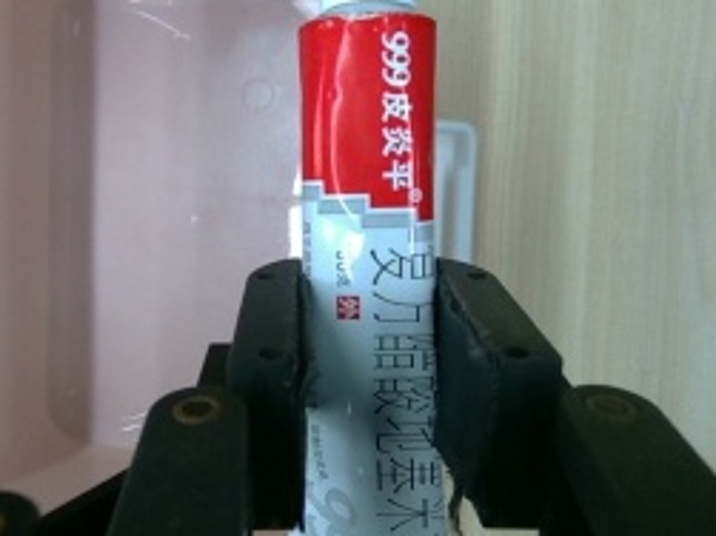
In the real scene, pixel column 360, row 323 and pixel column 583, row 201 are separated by 17.0 centimetres, point to point.
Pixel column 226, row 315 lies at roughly 26.0 centimetres from the camera.
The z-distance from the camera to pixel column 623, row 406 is 7.3 centimetres.
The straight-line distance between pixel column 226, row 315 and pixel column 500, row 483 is 19.6 centimetres.
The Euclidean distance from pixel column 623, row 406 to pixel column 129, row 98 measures 24.5 centimetres.
